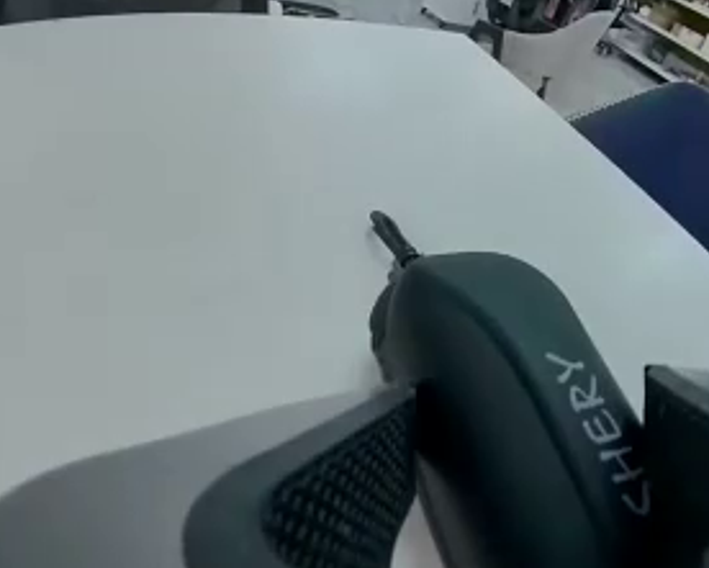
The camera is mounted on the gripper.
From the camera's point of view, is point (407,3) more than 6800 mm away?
No.
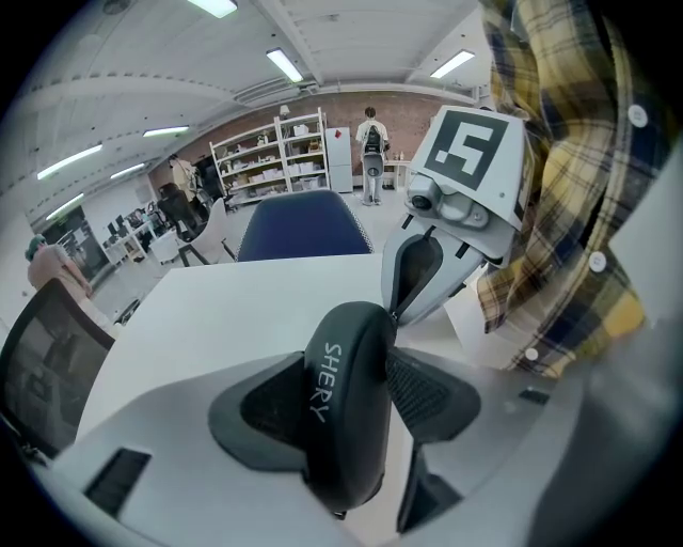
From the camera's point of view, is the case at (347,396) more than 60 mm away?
Yes.
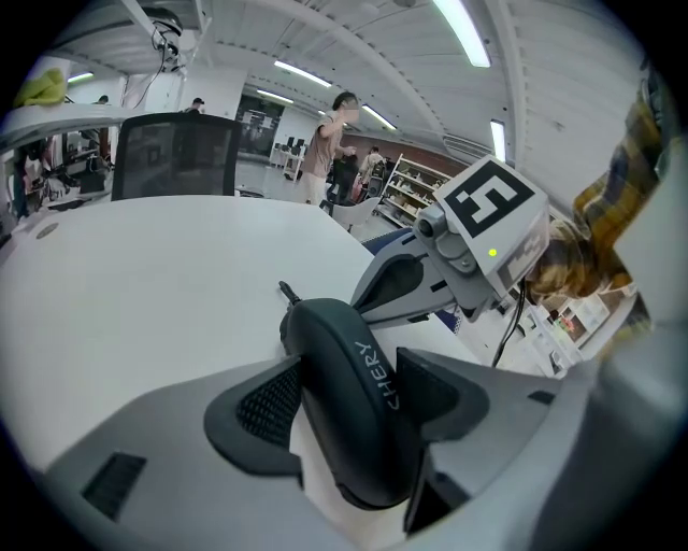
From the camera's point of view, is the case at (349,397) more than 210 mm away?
No.
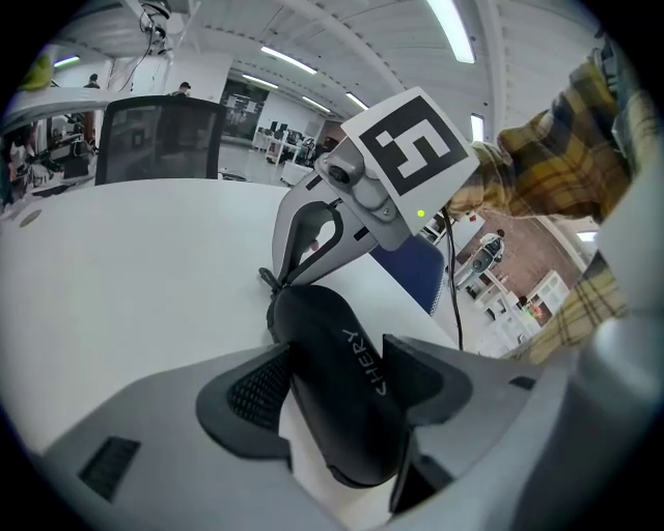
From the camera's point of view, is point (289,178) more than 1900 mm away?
Yes.
